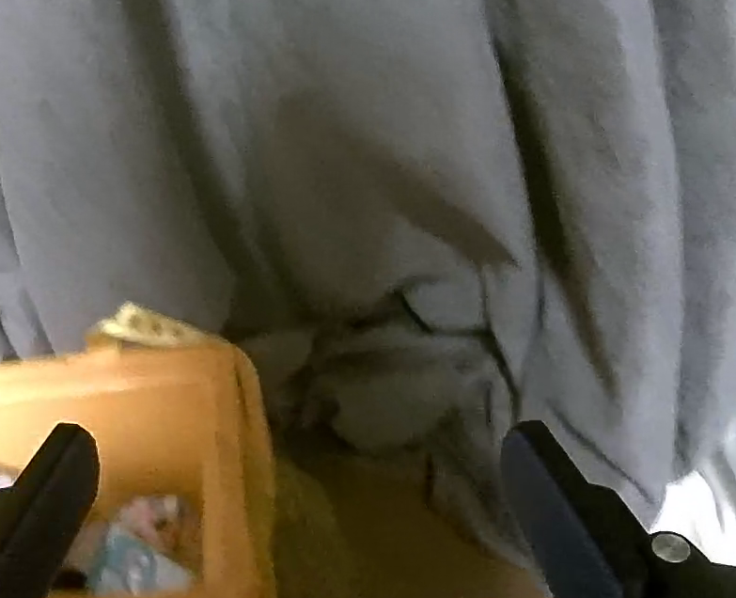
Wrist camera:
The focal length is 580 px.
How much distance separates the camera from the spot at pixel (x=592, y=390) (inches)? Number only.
11.4
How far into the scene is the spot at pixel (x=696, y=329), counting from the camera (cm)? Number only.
25.1
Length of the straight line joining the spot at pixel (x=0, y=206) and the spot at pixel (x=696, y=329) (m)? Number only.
0.419
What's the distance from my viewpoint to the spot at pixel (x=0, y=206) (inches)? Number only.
12.8
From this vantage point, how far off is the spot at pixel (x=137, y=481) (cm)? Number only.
36.0
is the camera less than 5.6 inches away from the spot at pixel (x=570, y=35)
no
